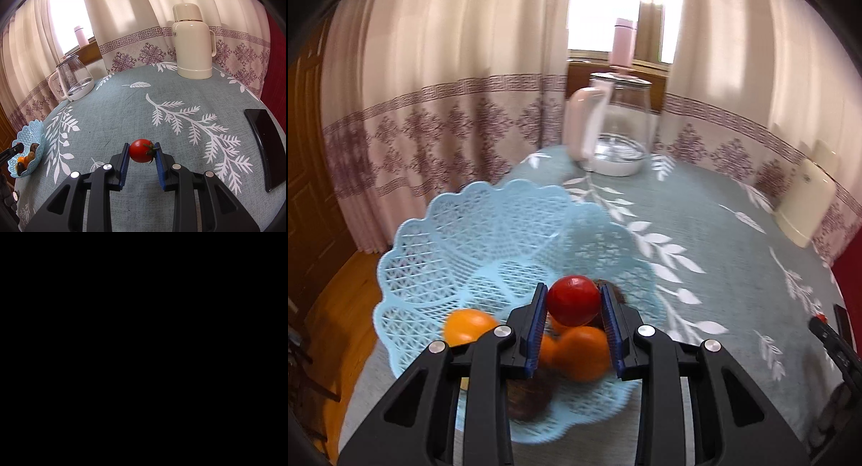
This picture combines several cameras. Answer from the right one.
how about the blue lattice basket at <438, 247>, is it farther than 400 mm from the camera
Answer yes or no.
no
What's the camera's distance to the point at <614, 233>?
About 205 mm.
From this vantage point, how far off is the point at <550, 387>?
102 mm, roughly.
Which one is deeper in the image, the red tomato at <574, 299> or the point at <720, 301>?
The point at <720, 301> lies farther out.
